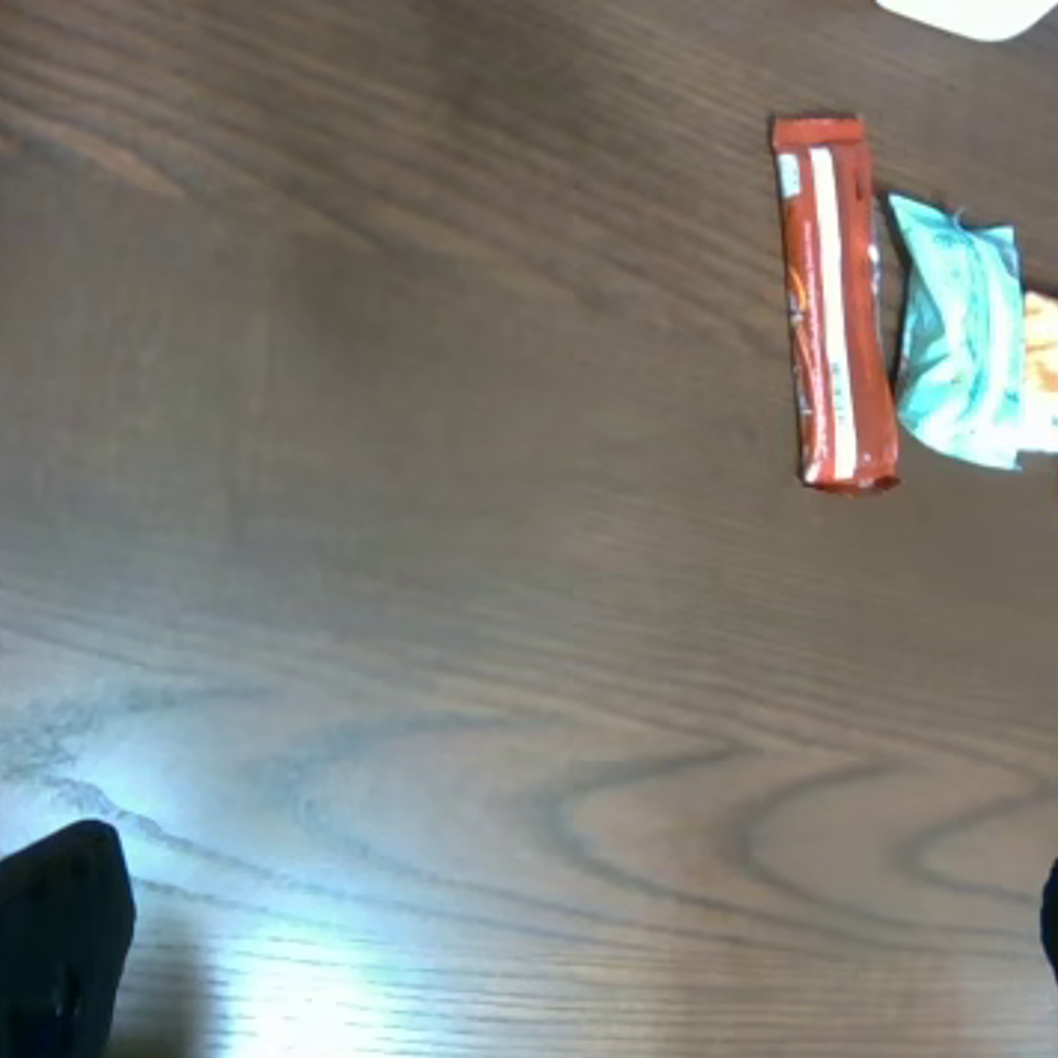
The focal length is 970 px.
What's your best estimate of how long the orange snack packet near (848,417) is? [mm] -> 177
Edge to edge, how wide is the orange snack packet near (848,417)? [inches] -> 1.7
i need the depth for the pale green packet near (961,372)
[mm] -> 452
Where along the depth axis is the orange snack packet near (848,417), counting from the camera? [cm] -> 44.7
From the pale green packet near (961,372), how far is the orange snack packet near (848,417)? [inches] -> 2.3
